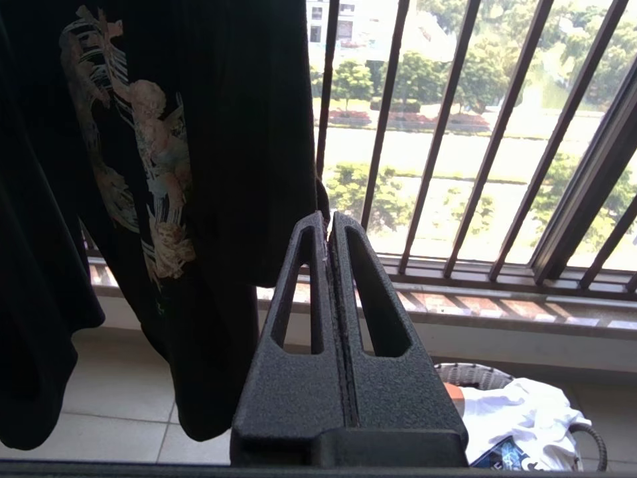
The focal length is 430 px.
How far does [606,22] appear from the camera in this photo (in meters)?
0.919

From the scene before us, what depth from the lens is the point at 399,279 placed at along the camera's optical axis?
1283 mm

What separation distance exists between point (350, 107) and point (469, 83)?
0.890ft

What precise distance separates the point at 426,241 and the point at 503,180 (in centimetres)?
26.3

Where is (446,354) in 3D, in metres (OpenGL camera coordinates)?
(0.390, -0.355, -1.357)

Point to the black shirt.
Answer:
(62,166)

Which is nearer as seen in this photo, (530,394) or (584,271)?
(530,394)

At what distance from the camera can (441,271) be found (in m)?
1.309

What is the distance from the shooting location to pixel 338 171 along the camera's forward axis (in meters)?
1.148

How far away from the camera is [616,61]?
0.973 meters

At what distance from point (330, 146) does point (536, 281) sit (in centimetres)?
73.5

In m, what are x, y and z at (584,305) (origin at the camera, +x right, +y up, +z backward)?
(0.772, -0.193, -1.307)

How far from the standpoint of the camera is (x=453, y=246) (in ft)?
4.192

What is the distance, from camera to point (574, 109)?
1.040m

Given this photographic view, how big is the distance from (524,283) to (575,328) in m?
0.178

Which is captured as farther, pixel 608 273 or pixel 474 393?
pixel 608 273

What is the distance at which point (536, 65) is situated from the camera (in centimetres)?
97.7
